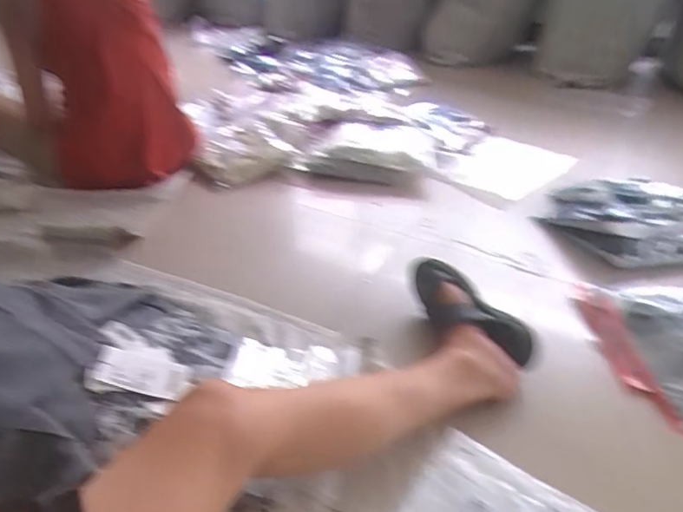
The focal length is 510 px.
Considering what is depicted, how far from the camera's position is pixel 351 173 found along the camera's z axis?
1.491 m

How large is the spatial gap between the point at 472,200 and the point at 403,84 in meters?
1.452

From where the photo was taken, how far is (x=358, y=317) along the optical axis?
1812mm

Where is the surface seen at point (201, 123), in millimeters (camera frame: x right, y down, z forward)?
(-495, -469, 1798)

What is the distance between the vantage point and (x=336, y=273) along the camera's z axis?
1.697 metres

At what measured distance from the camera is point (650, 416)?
86.8 cm

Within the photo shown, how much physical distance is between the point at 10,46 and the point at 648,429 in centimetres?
145.2

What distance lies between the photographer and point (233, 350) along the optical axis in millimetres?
895

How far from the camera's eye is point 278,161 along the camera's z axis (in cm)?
152.2

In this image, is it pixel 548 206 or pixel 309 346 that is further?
pixel 548 206

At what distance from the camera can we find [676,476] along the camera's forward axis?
811 mm

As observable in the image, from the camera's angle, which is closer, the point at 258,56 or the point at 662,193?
the point at 662,193

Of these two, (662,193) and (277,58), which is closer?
(662,193)

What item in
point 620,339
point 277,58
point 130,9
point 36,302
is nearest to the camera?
point 36,302

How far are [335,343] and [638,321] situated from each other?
595 millimetres

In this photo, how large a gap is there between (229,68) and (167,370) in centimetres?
186.4

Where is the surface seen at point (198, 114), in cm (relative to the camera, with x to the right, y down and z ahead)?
(-51.0, -50.6, 180.7)

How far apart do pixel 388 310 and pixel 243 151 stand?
2.427 feet

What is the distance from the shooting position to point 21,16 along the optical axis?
1.050 meters

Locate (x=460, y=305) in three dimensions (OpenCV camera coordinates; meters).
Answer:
(0.213, 0.089, 0.913)

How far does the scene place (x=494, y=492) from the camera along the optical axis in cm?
71.5

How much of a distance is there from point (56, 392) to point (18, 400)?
0.043 meters

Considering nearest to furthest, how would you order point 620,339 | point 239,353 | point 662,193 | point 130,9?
point 239,353 < point 620,339 < point 130,9 < point 662,193
